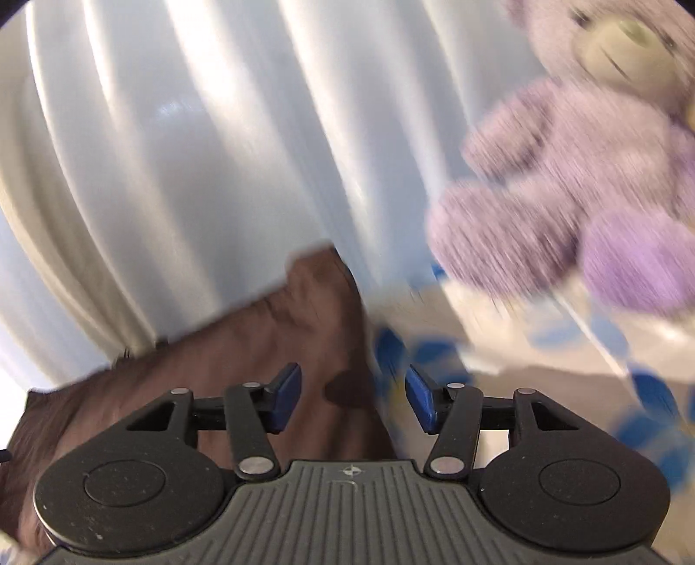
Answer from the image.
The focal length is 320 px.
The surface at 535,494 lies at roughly 0.046 metres from the camera.
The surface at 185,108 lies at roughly 0.278 metres from the camera.
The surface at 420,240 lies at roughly 0.373 metres from the camera.
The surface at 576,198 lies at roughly 0.192 metres from the camera.
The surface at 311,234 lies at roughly 0.384 metres from the camera.
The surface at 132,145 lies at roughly 0.283 metres from the camera.
